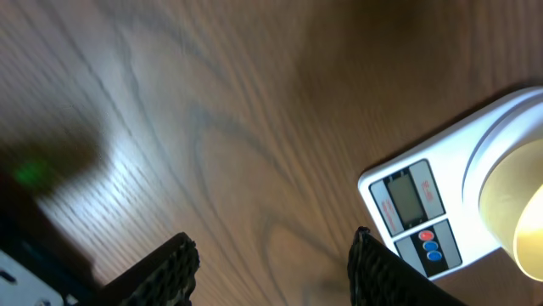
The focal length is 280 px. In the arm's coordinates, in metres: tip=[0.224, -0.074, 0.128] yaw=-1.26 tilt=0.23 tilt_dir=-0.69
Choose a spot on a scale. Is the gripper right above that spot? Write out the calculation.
Scale: pixel (419, 189)
Spot straight below the gripper: (240, 138)
Error right in the image ≈ 0.156 m
Error up in the image ≈ -0.048 m
Image right, in the arm's axes = (cos(yaw), sin(yaw)) = (cos(-1.26), sin(-1.26)) = (0.306, -0.952)
Image up, in the arm's axes = (-sin(yaw), cos(yaw)) = (0.952, 0.306)
Move = error right * image right + error up * image up = 0.156 * (0.306, -0.952) + (-0.048) * (0.952, 0.306) = (0.002, -0.163) m
New position = tip + move = (0.224, -0.074) + (0.002, -0.163) = (0.226, -0.237) m
Distance to move = sqrt(0.002^2 + (-0.163)^2) = 0.163 m
Lined up (within 0.02 m)? 0.163 >= 0.02, so no
